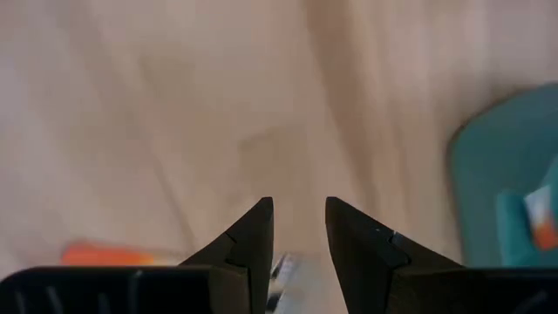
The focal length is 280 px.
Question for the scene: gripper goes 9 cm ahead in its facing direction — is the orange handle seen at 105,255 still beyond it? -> Nope
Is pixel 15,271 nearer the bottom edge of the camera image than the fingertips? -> Yep
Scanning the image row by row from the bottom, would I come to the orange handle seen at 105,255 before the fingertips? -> Yep
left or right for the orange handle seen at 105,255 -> left
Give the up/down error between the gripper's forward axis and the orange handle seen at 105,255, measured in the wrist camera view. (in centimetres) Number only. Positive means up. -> -6.0
